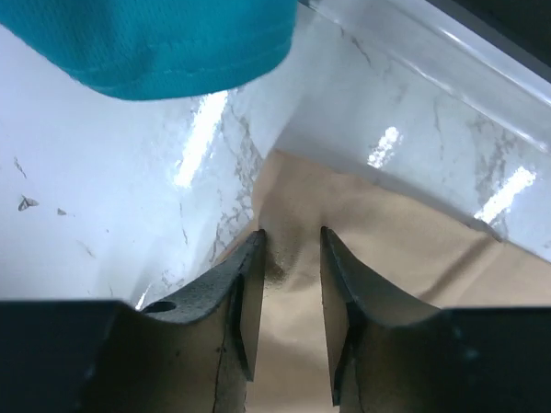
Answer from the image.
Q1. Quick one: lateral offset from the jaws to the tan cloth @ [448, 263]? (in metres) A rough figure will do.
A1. right by 0.07

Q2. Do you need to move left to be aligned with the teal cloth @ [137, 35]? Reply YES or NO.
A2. YES

